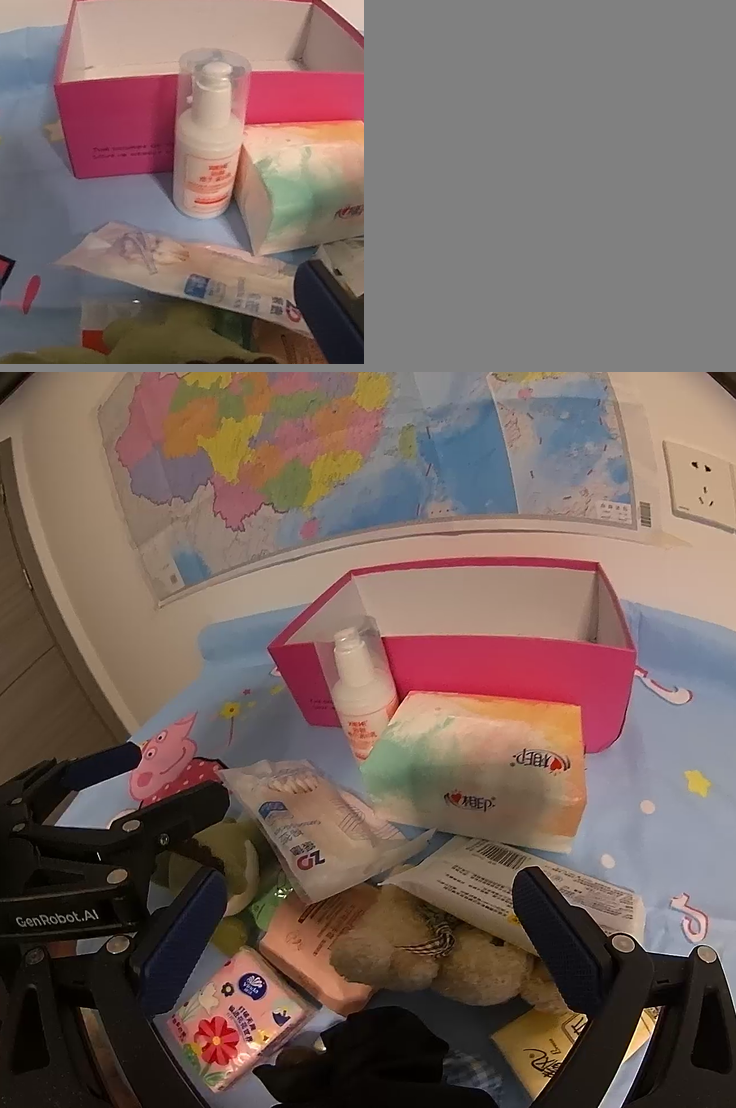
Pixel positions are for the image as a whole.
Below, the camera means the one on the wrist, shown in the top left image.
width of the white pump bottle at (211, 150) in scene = 4 centimeters
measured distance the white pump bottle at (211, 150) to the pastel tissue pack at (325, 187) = 8 centimeters
